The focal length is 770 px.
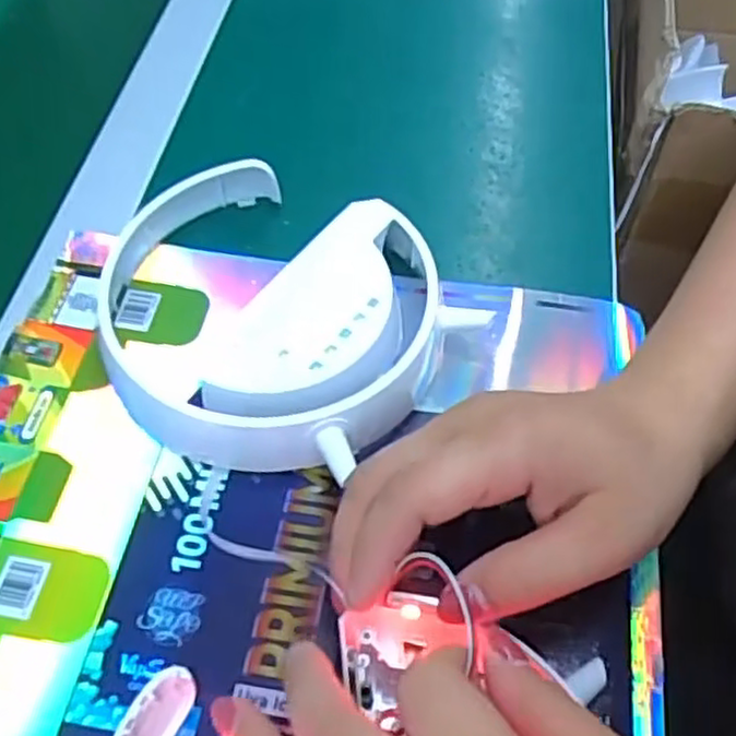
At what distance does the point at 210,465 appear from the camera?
31.8 cm

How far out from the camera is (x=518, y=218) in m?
0.402

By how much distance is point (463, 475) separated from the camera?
0.792ft

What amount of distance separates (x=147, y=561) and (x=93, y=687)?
4.8cm

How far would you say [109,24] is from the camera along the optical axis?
43.25 inches

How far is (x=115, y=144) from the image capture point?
0.550m

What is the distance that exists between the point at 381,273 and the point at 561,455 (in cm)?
13.2

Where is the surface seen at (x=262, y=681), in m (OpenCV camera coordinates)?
(-0.038, 0.112, 0.274)

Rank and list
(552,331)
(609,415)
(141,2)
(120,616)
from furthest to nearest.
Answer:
(141,2) > (552,331) > (120,616) > (609,415)

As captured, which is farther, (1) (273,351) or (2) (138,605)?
(1) (273,351)

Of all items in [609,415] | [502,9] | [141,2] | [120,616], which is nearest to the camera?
[609,415]

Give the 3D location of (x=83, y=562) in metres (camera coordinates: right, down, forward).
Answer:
(-0.111, 0.076, 0.300)

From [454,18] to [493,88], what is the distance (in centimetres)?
7.4

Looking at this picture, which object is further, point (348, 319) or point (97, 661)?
point (348, 319)

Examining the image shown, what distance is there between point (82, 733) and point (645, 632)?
20.4cm

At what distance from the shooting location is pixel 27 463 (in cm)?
32.1

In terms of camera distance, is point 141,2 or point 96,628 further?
point 141,2

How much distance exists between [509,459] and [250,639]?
0.393 ft

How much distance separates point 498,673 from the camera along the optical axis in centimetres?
22.5

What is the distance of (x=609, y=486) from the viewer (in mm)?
244

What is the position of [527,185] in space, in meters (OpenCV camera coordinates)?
(0.087, -0.099, 0.416)

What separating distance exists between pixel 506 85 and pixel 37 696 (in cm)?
39.9

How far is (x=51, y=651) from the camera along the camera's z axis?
0.279m
